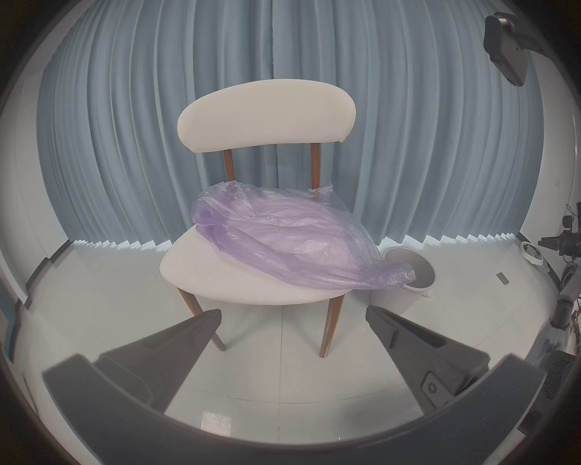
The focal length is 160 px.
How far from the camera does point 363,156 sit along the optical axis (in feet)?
2.015

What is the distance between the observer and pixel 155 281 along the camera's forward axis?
69.5 centimetres

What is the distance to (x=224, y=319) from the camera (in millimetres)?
583

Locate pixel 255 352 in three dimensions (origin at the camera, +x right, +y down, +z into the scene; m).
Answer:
(-0.128, 0.435, 0.479)

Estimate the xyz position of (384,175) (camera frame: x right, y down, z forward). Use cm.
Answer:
(47.8, -29.3, 69.9)

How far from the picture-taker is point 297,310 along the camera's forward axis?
0.620 metres

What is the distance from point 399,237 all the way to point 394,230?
0.221 ft

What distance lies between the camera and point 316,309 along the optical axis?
61.8 cm

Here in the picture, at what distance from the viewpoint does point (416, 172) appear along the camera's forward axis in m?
0.657

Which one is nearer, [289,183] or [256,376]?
[256,376]

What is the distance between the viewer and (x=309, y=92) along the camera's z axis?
290 mm

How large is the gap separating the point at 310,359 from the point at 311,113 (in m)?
0.750

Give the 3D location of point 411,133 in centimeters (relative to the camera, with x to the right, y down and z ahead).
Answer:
(61.0, -49.9, 57.6)

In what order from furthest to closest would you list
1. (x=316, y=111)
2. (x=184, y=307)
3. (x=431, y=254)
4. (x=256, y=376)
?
(x=431, y=254), (x=184, y=307), (x=256, y=376), (x=316, y=111)

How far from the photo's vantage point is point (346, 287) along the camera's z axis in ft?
0.729

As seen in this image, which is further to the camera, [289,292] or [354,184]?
[354,184]

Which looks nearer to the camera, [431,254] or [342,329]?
[342,329]

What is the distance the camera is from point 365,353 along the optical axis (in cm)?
44.4

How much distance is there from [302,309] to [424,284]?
0.505 meters

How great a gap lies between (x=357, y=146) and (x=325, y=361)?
0.860 meters

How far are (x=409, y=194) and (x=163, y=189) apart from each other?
1.433 metres

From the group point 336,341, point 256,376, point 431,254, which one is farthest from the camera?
point 431,254

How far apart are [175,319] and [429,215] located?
1.499m
